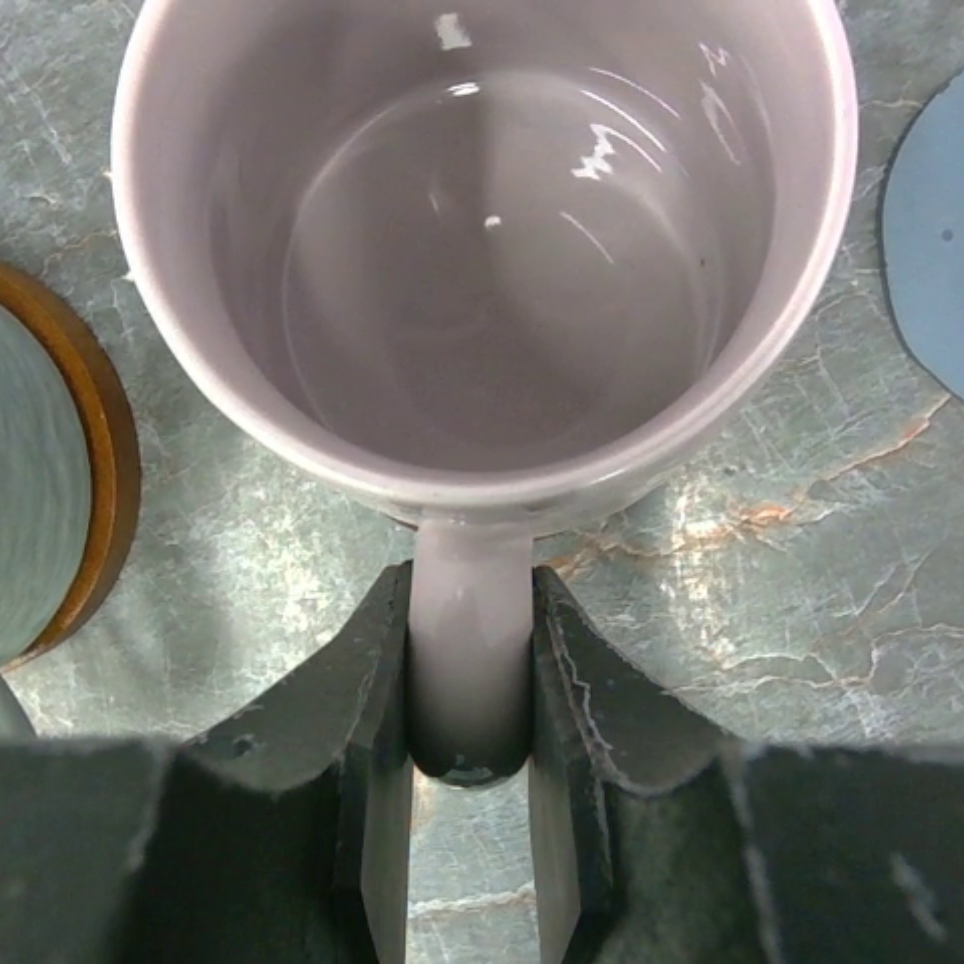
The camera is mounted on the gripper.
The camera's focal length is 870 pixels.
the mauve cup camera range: 6 inches
